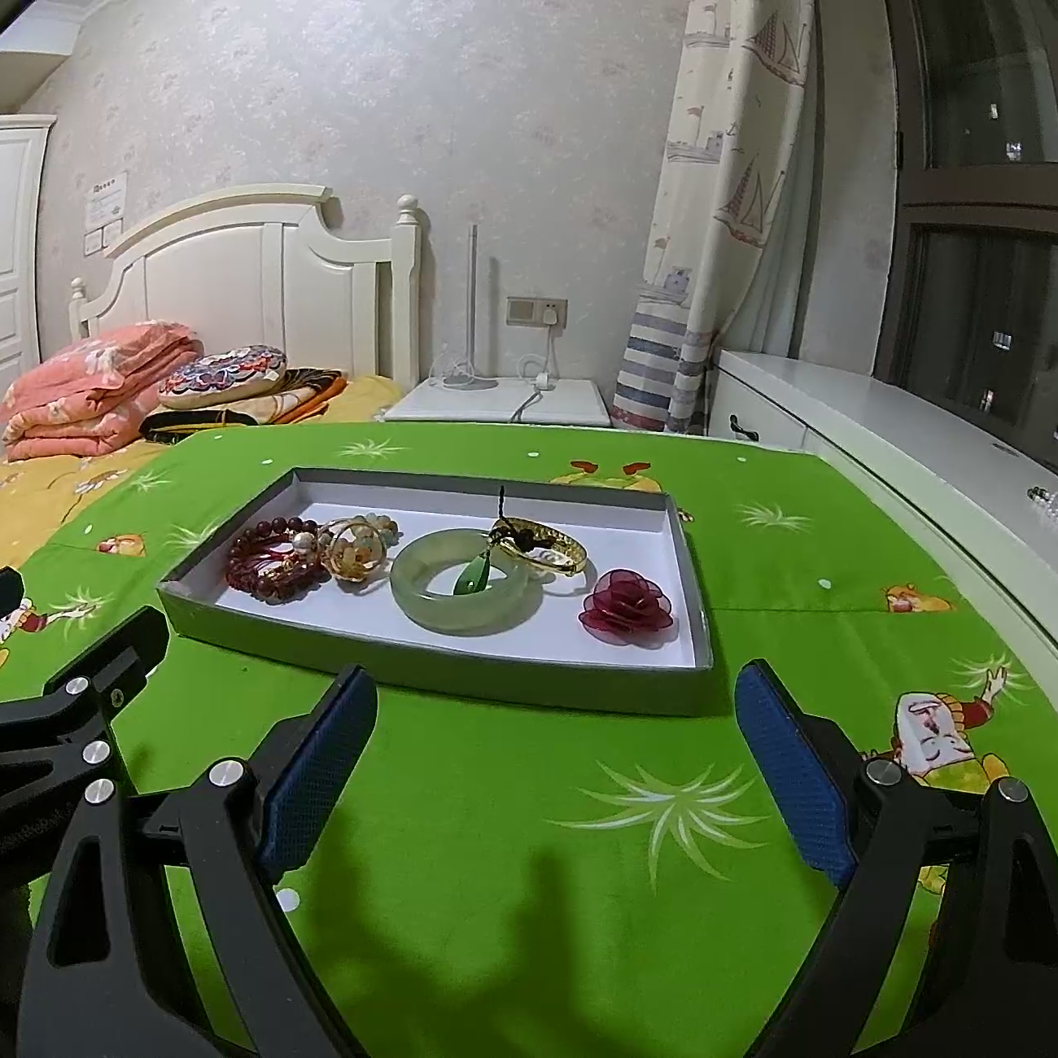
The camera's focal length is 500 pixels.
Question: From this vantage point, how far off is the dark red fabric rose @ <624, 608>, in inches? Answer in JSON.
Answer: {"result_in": 10.0}

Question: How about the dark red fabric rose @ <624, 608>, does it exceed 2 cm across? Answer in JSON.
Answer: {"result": true}

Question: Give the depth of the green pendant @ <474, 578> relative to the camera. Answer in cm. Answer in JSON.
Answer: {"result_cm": 27.7}

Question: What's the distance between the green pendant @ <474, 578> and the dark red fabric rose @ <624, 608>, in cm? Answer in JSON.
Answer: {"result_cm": 8.5}

